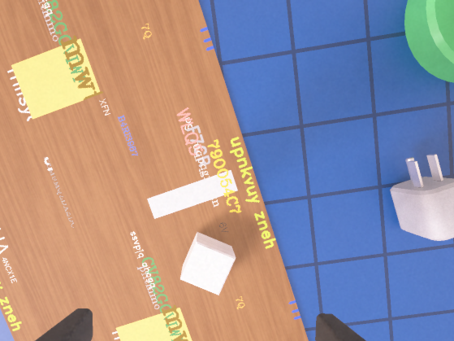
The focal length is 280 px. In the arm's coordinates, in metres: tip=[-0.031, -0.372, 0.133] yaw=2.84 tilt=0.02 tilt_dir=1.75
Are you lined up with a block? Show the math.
Block: at (208, 263)
Going straight down, the gripper lands at: (202, 271)
Offset right in the picture ≈ 0.003 m
Offset up in the picture ≈ 0.006 m
Picture right, in the arm's axes = (cos(yaw), sin(yaw)) = (cos(2.84), sin(2.84)) = (-0.955, 0.297)
Picture up, in the arm's axes = (-sin(yaw), cos(yaw)) = (-0.297, -0.955)
Move = offset right * picture right + offset up * picture up = 0.003 * (-0.955, 0.297) + 0.006 * (-0.297, -0.955) = (-0.005, -0.005) m
Goal = tip + move = (-0.031, -0.372) + (-0.005, -0.005) = (-0.036, -0.377) m
Length of the move = sqrt((-0.005)^2 + (-0.005)^2) = 0.007 m
Lined up (within 0.02 m)? 0.007 < 0.02, so yes
